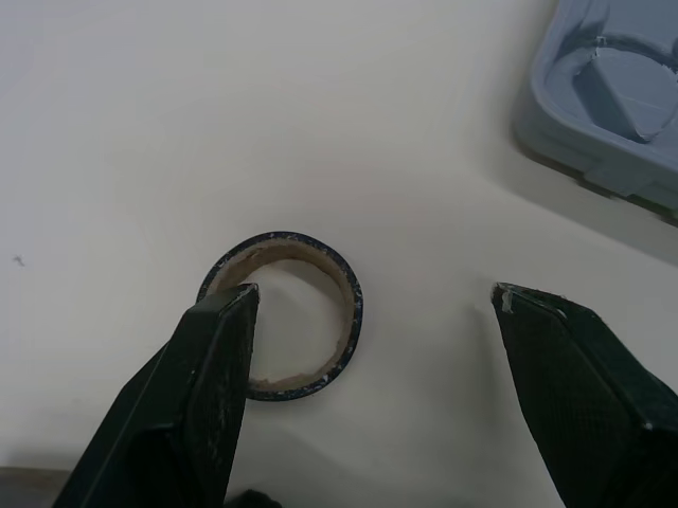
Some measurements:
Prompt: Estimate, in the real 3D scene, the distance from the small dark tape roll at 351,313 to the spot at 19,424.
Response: About 86 mm apart.

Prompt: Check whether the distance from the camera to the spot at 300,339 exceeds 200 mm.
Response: no

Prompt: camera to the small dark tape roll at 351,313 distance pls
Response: Roughly 104 mm.

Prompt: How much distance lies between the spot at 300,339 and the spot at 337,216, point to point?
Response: I get 35 mm.

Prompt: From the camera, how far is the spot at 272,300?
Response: Around 111 mm.

